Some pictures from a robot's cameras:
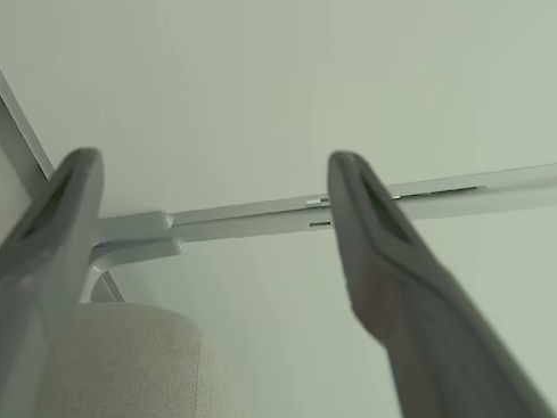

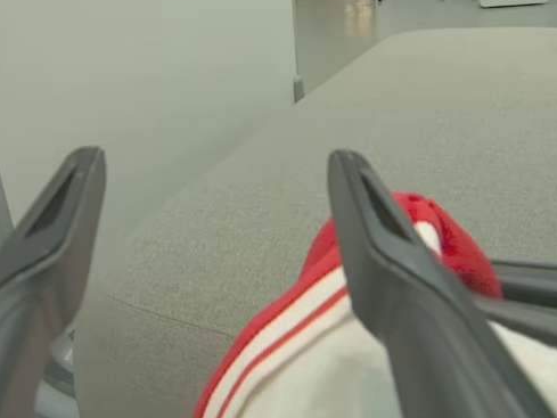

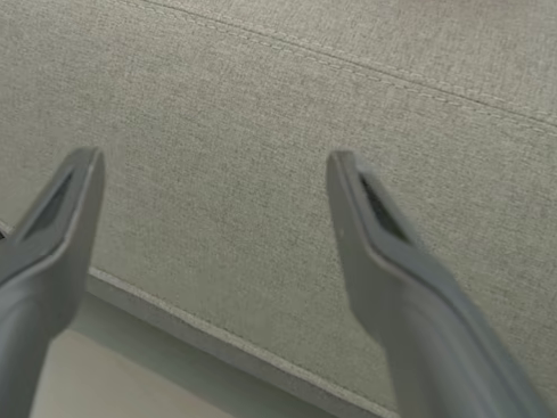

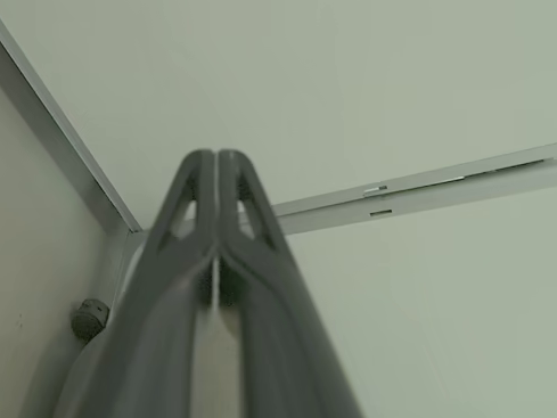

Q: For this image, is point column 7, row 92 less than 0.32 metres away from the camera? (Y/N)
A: N
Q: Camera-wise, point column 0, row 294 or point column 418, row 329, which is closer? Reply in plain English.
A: The closer one is point column 0, row 294.
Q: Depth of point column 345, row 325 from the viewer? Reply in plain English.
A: 1.164 metres from the camera.
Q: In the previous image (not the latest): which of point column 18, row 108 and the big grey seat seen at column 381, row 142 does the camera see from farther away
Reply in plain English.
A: The more distant is point column 18, row 108.
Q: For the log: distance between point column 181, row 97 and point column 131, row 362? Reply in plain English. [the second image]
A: Roughly 0.636 metres.
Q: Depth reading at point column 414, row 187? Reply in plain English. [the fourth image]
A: Somewhere near 0.913 metres.
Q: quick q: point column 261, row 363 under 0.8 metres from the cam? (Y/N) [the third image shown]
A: Y
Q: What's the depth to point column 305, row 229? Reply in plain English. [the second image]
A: Point column 305, row 229 sits about 0.526 metres away.
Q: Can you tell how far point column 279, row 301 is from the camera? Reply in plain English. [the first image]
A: It's roughly 1.102 metres from the lens.
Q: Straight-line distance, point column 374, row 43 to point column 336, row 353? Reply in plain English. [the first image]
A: Looks like 0.718 metres.
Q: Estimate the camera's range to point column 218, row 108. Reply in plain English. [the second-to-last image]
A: Depth: 0.295 metres.
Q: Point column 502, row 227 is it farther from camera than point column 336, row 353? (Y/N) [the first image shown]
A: N
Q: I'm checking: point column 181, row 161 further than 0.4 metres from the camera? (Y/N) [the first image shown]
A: Y
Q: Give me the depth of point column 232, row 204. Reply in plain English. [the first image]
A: Point column 232, row 204 sits about 0.921 metres away.
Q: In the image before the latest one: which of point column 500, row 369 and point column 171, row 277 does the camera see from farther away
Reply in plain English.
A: Point column 171, row 277 is more distant.
